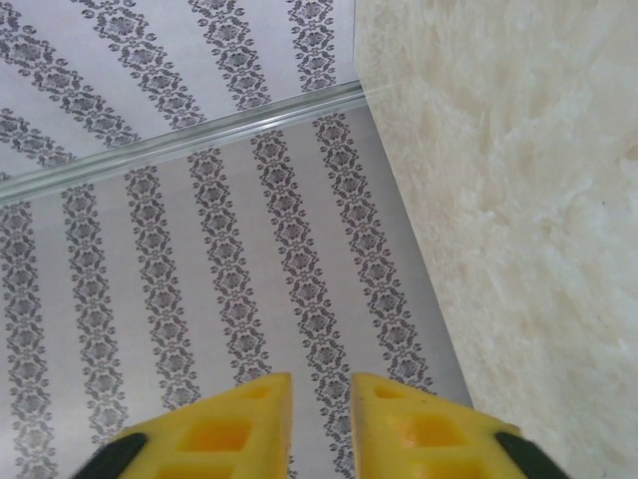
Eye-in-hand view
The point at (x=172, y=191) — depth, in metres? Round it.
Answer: 0.79 m
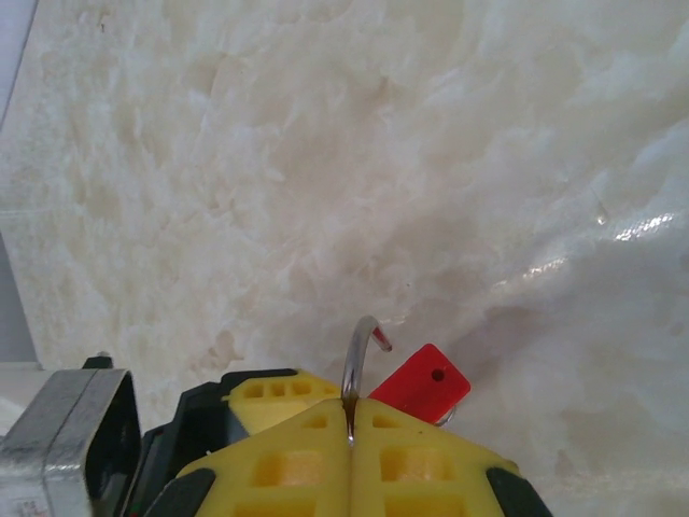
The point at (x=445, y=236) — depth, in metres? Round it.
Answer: 0.19 m
